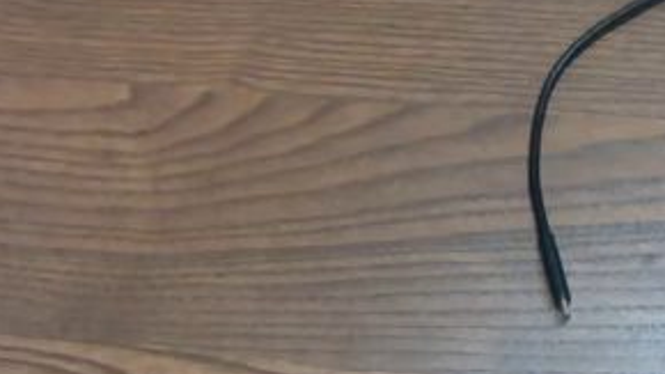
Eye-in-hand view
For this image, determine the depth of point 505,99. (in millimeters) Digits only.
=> 324
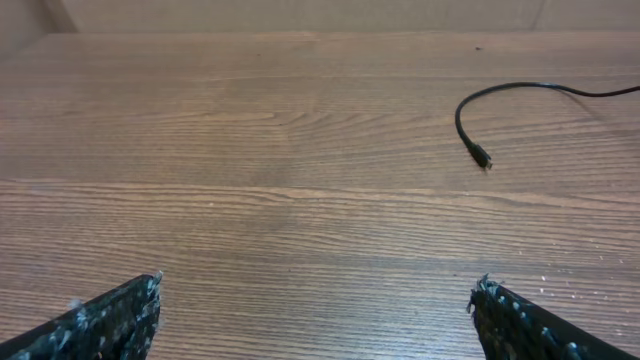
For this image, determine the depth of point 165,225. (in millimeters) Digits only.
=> 276
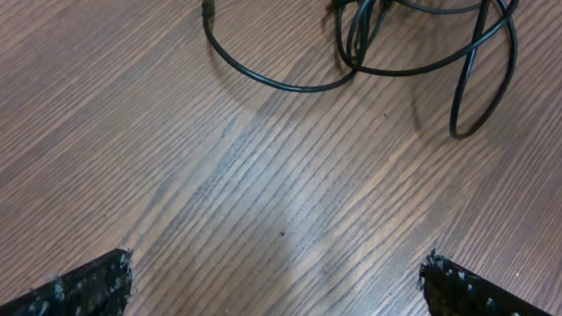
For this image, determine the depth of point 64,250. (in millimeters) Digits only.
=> 224
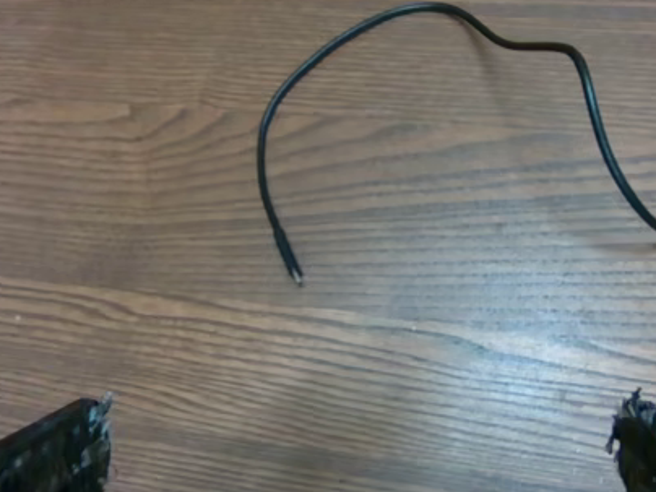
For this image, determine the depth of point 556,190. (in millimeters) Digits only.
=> 291
